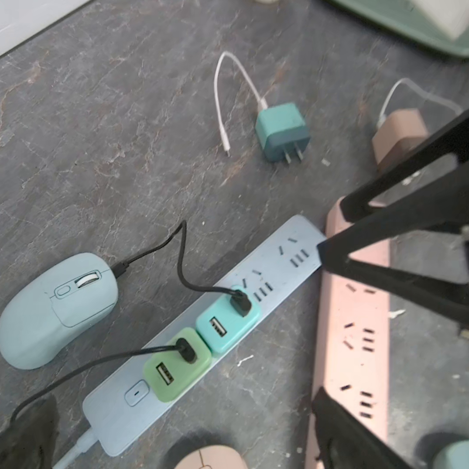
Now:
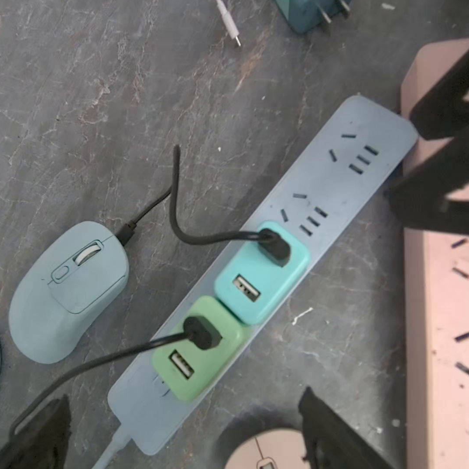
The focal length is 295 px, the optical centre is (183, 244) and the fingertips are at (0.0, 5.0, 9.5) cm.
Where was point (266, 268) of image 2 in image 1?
[233, 315]
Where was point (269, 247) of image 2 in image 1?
[239, 301]
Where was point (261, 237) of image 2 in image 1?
[236, 293]
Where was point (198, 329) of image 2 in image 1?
[186, 346]
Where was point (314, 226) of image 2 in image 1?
[263, 295]
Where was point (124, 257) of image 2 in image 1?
[116, 289]
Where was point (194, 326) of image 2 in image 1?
[183, 343]
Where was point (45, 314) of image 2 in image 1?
[40, 323]
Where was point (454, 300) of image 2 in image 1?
[342, 362]
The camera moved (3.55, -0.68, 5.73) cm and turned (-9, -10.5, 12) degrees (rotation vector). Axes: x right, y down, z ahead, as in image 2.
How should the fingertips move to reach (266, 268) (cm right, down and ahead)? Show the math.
Same point in image 1: (233, 315)
Lens distortion: small
Corrected for the turn = (233, 315) rotated by (9, 10.5, -12) degrees = (298, 252)
Disparity in x = 298 − 266 = 32 px
Pixels from centre = 298 − 183 = 115 px
Depth = (focal length × move right − pixels from centre × move ahead) ÷ disparity = (295 × 3.55 − 115 × 5.73) ÷ 32 = (1047.25 − 658.95) ÷ 32 = 388.3 ÷ 32 = 12.1 cm
Right of the camera = (x − centre x) × depth ÷ focal length = (266 − 183) × 12.1 ÷ 295 = 3.4 cm
Down from the camera = (y − centre y) × depth ÷ focal length = (268 − 244) × 12.1 ÷ 295 = 1.0 cm
From the fingertips = (right, down, depth) − fingertips = (3.4, 1.0, 12.1) − (0.0, 5.0, 9.5) = (3.4, -4.0, 2.6) cm
Between the fingers? no
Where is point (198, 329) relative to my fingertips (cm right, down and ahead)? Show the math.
Same point in image 1: (186, 346)
Lens distortion: small
Corrected for the turn = (186, 346) rotated by (9, 10.5, -12) degrees = (256, 290)
Disparity in x = 256 − 198 = 58 px
Pixels from centre = 256 − 183 = 73 px
Depth = (focal length × move right − pixels from centre × move ahead) ÷ disparity = (295 × 3.55 − 73 × 5.73) ÷ 58 = (1047.25 − 418.29) ÷ 58 = 628.96 ÷ 58 = 10.8 cm
Right of the camera = (x − centre x) × depth ÷ focal length = (198 − 183) × 10.8 ÷ 295 = 0.5 cm
Down from the camera = (y − centre y) × depth ÷ focal length = (329 − 244) × 10.8 ÷ 295 = 3.1 cm
From the fingertips = (right, down, depth) − fingertips = (0.5, 3.1, 10.8) − (0.0, 5.0, 9.5) = (0.5, -1.9, 1.3) cm
Between the fingers? no
